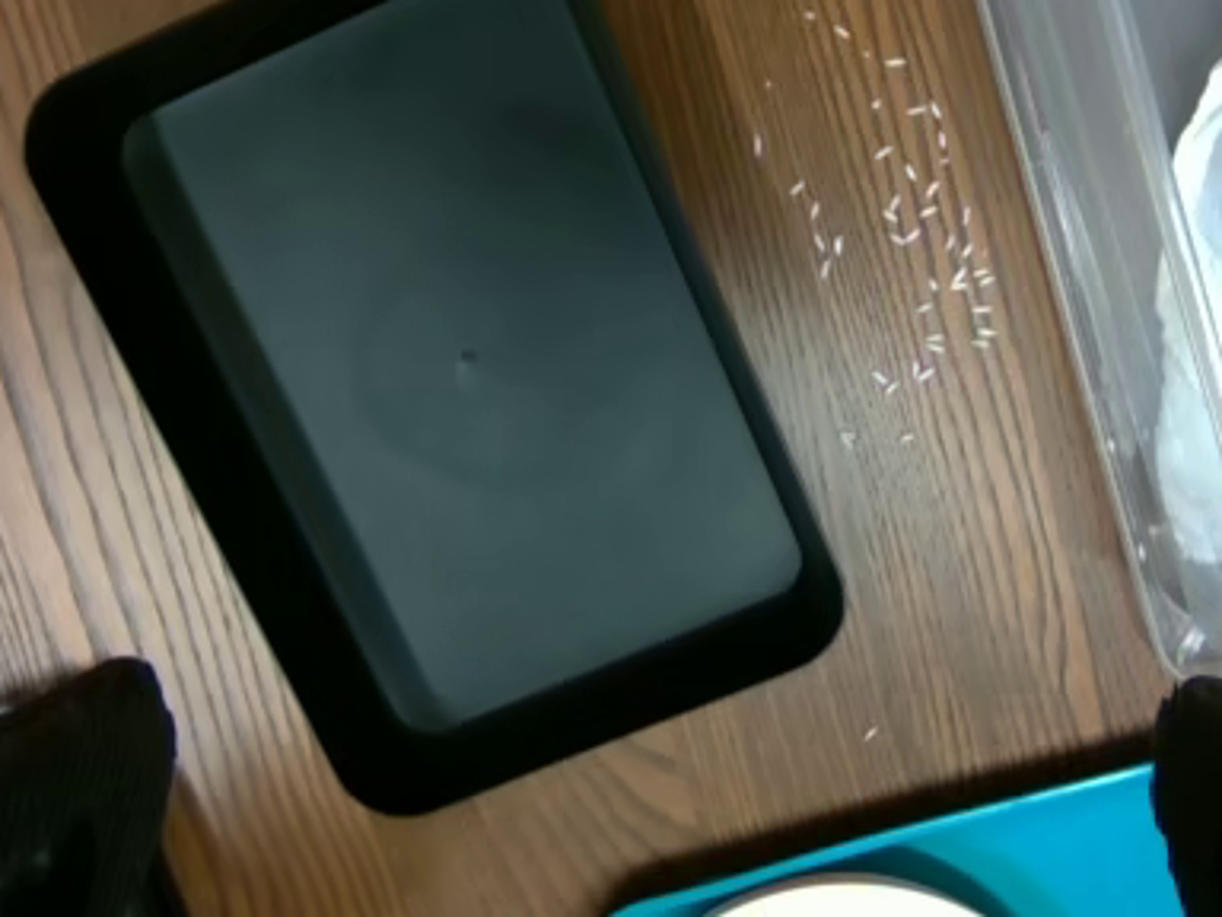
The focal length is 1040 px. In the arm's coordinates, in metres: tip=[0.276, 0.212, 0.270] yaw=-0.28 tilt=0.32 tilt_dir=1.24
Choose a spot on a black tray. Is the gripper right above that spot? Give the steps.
Black tray: pixel (351, 176)
Going straight down, the gripper lands at: (653, 344)
Offset right in the image: about -0.107 m
Offset up in the image: about 0.058 m
Image right, in the arm's axes = (cos(yaw), sin(yaw)) = (cos(-0.28), sin(-0.28)) = (0.961, -0.276)
Image up, in the arm's axes = (-sin(yaw), cos(yaw)) = (0.276, 0.961)
Move = offset right * image right + offset up * image up = -0.107 * (0.961, -0.276) + 0.058 * (0.276, 0.961) = (-0.087, 0.085) m
Goal = tip + move = (0.276, 0.212) + (-0.087, 0.085) = (0.189, 0.297) m
Length of the move = sqrt((-0.087)^2 + 0.085^2) = 0.122 m
Lined up (within 0.02 m)? 0.122 >= 0.02, so no
